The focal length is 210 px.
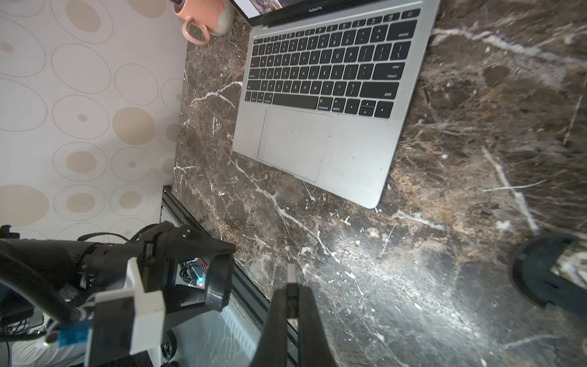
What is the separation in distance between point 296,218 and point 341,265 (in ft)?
0.29

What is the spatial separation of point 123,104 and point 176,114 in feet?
0.46

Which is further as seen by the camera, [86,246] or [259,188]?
[259,188]

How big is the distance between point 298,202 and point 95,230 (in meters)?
0.68

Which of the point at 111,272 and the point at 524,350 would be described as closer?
the point at 524,350

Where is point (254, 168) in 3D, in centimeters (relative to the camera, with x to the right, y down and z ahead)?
(-7.1, -2.5, 38.5)

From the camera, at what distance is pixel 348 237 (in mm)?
259

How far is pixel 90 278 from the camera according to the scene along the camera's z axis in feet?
0.70

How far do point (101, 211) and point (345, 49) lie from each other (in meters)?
0.77

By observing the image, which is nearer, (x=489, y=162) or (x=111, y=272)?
(x=489, y=162)

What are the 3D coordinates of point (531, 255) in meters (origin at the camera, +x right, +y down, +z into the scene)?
(0.182, 0.052, 0.156)

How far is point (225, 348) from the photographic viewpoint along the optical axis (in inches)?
17.50

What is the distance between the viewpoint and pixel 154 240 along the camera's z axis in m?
0.23

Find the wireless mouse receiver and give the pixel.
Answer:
(291, 274)

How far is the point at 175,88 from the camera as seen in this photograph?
2.174 feet

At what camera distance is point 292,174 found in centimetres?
31.0

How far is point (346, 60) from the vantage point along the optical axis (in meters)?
0.25

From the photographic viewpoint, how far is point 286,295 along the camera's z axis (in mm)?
86
